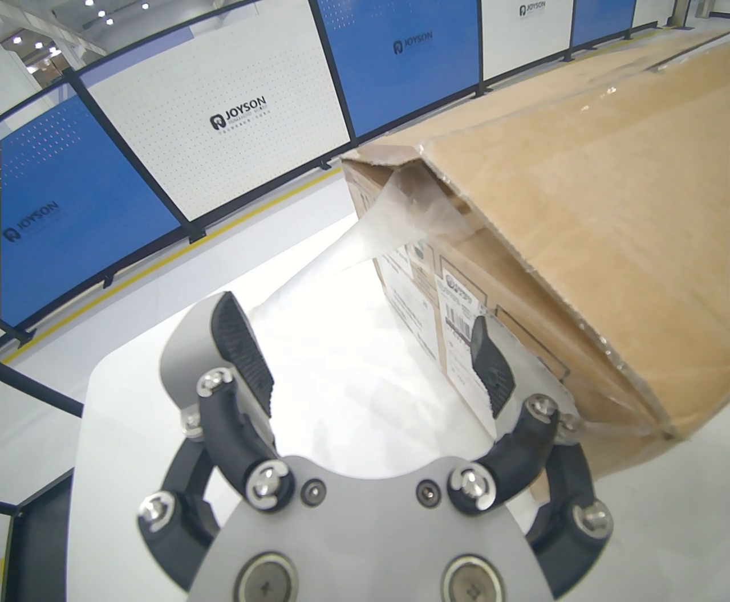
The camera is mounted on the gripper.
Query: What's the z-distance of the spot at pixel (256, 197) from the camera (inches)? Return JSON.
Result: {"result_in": 85.9}
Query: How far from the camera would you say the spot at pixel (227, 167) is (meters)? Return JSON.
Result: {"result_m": 1.946}
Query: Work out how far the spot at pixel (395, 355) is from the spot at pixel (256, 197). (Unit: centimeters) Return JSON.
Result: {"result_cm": 232.5}
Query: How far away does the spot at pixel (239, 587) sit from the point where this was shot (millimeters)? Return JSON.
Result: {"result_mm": 45}
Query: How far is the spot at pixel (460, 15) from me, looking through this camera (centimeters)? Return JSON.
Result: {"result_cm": 203.8}
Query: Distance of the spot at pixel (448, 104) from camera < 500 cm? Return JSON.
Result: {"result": true}
